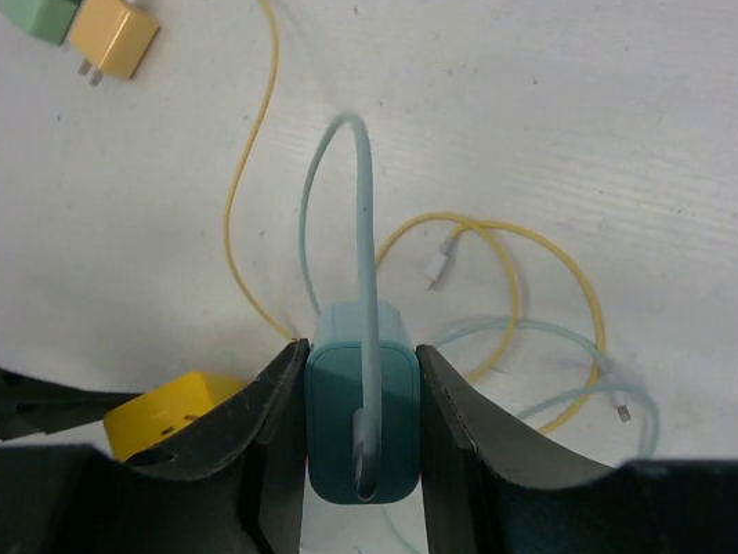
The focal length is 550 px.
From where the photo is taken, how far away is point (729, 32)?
9.42 inches

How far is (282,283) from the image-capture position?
32.7cm

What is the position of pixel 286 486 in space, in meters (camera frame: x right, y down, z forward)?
(-0.015, 0.039, 0.100)

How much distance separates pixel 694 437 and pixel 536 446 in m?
0.221

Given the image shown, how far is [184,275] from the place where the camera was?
0.353 m

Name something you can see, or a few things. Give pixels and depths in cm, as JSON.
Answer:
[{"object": "teal plug", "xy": [360, 415], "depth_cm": 12.9}]

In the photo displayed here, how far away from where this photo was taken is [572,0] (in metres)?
0.261

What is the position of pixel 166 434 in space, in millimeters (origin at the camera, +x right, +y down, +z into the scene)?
(-103, 80, 272)

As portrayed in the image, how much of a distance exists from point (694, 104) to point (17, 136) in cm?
43.8

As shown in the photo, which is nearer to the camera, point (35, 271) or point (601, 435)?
point (601, 435)

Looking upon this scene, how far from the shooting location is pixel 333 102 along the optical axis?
0.309m

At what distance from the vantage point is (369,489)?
0.417 ft

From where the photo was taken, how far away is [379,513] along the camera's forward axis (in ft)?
1.021

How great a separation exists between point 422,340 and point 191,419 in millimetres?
127

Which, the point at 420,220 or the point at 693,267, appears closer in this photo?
the point at 693,267

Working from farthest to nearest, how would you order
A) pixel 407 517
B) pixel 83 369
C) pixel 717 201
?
pixel 83 369 > pixel 407 517 > pixel 717 201

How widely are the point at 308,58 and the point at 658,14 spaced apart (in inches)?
7.03

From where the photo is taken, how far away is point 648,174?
25.3 cm
